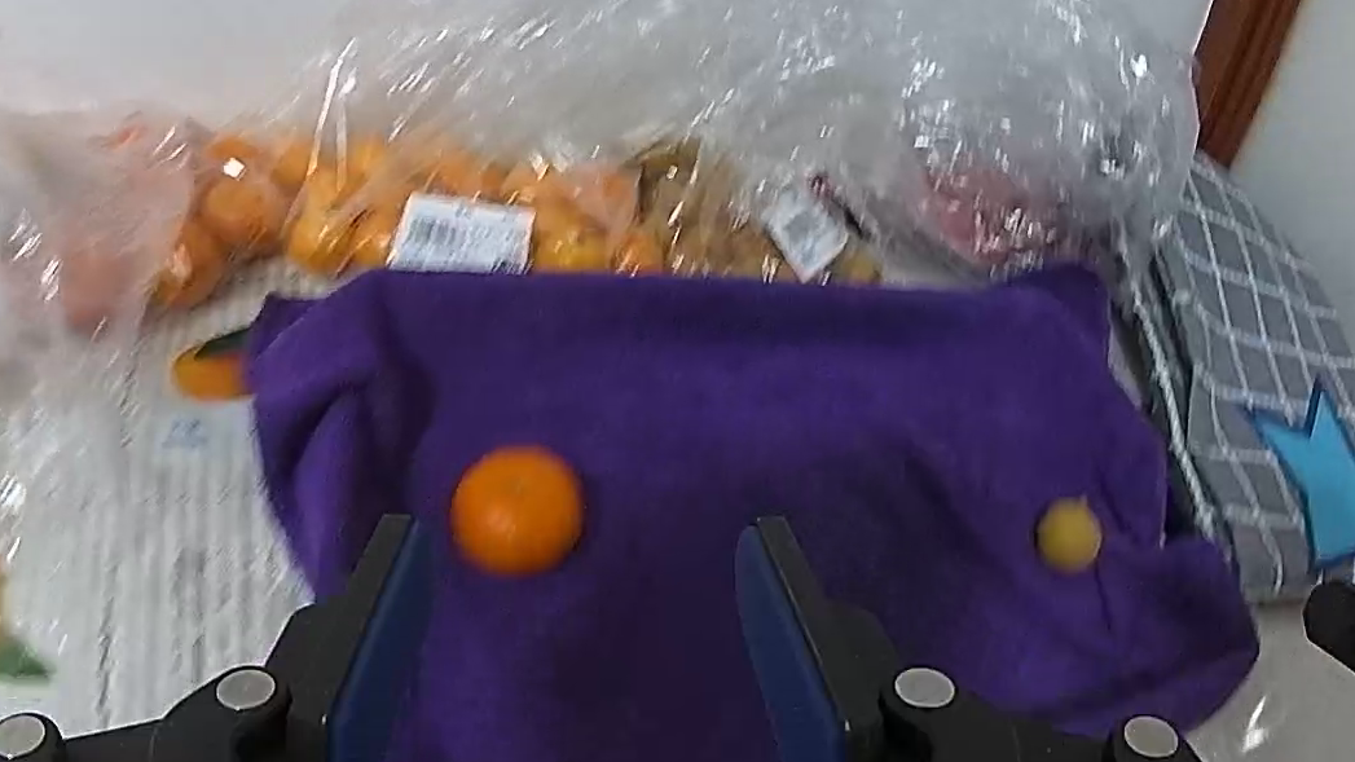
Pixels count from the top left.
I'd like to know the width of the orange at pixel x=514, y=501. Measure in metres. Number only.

0.041

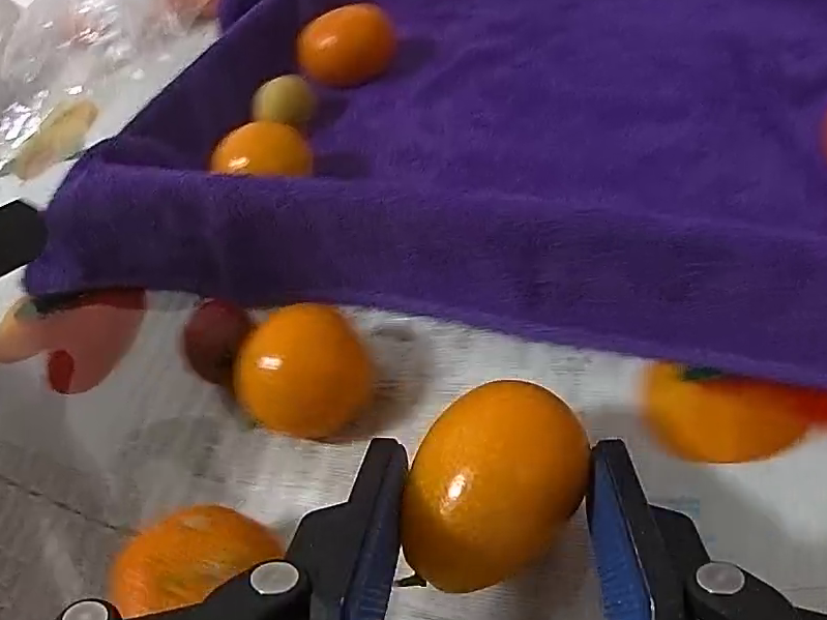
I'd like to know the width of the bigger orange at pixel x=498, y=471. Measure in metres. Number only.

0.029

